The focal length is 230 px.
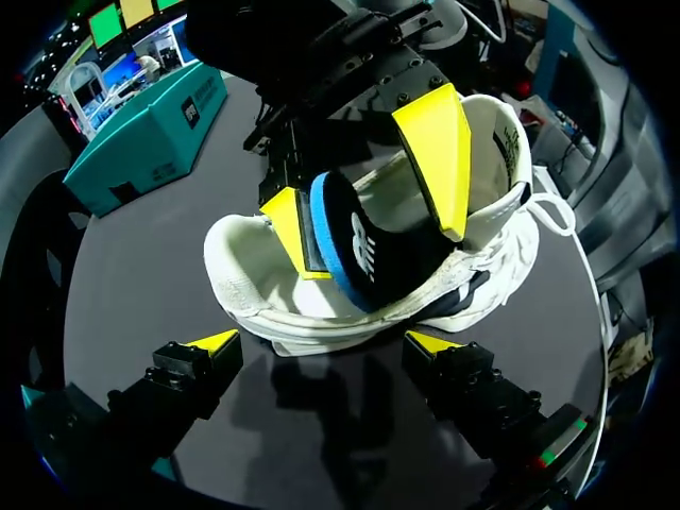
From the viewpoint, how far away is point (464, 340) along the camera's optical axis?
17.1cm

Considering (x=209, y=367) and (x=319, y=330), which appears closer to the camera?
(x=209, y=367)

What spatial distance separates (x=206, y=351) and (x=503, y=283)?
196 millimetres

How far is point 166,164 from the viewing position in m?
0.262

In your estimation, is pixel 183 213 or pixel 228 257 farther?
pixel 183 213

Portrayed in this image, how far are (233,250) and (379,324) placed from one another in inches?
3.02

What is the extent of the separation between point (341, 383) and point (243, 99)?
1.950 feet

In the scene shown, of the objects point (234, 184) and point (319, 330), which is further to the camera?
point (234, 184)

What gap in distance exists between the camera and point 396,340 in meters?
0.178

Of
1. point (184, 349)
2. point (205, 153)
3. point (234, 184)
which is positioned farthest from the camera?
point (205, 153)

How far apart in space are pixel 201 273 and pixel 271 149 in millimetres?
166

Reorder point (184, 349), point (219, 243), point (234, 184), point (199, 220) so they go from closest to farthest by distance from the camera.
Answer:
point (184, 349)
point (219, 243)
point (199, 220)
point (234, 184)

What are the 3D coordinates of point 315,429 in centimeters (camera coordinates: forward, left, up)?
(14.5, 1.5, -14.6)

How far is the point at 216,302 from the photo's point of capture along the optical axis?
200 mm

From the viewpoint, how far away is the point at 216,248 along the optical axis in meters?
0.087

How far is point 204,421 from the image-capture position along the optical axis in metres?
0.144

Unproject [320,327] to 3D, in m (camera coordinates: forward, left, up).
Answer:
(0.104, 0.006, -0.035)

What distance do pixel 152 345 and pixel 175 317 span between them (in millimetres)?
52

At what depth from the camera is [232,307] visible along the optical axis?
9.7 centimetres

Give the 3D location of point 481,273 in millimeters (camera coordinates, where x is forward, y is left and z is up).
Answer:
(130, -102, -13)

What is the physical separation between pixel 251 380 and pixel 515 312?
27.1 centimetres

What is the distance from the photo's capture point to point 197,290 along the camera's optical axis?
0.679 feet

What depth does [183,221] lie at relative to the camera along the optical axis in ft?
0.826
